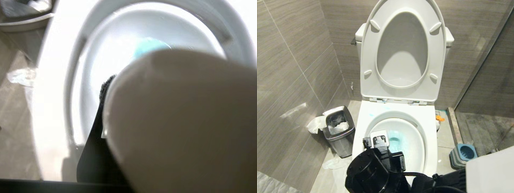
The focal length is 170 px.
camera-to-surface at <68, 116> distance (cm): 26.6
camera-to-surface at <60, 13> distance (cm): 27.0
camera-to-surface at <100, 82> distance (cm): 38.1
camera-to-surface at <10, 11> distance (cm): 41.6
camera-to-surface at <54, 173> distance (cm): 21.3
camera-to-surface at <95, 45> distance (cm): 35.6
